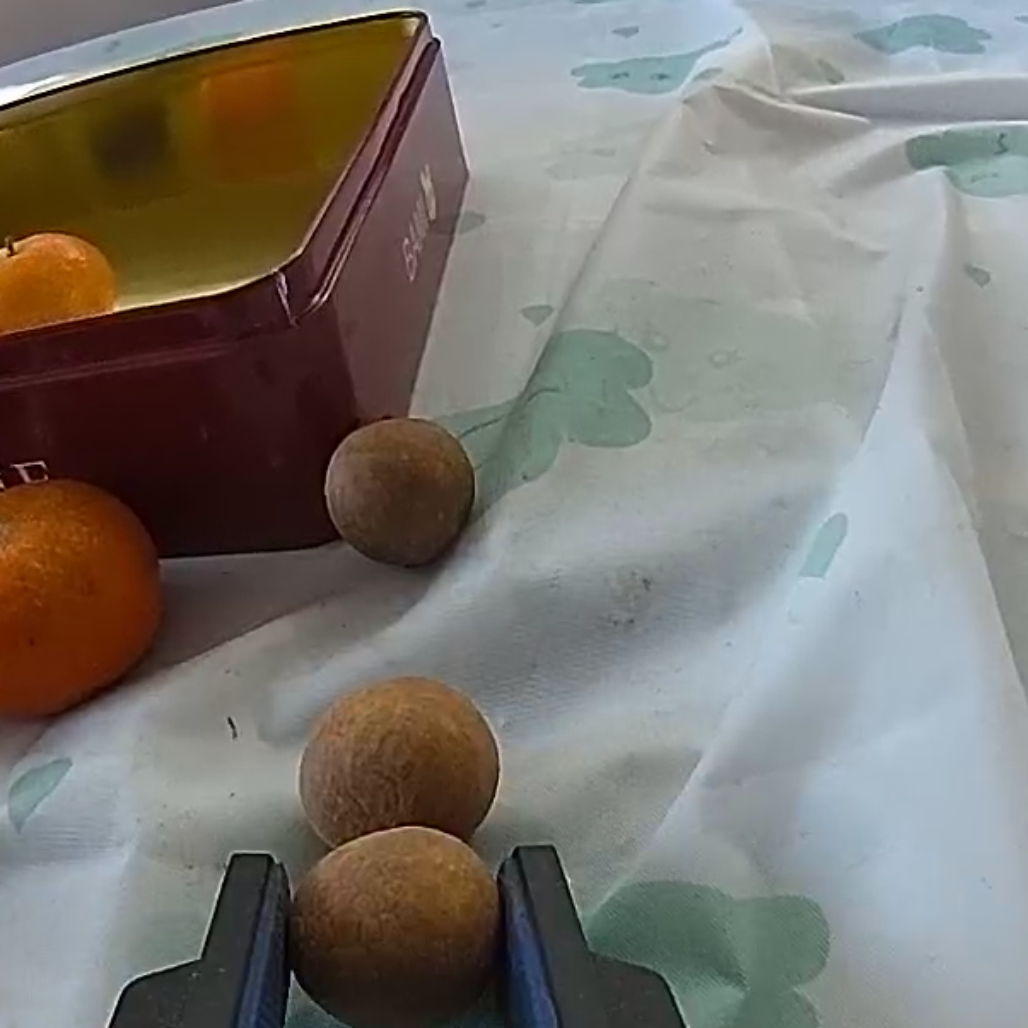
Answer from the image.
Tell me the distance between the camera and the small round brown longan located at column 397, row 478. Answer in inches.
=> 6.5 in
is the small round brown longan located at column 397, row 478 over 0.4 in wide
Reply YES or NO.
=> YES
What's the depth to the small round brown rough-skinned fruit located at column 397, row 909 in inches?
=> 4.2 in
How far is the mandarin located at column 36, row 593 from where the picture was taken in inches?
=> 6.1 in
